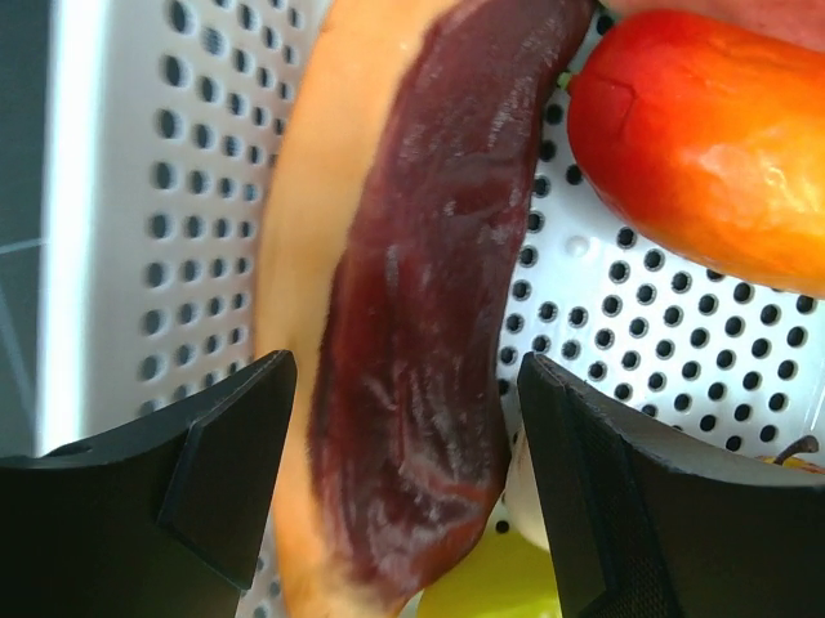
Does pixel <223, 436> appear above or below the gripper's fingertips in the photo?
Below
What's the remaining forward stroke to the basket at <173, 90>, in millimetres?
24 millimetres
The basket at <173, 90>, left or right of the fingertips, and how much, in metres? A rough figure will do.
Left: 0.05 metres
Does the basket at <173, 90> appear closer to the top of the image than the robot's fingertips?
Yes
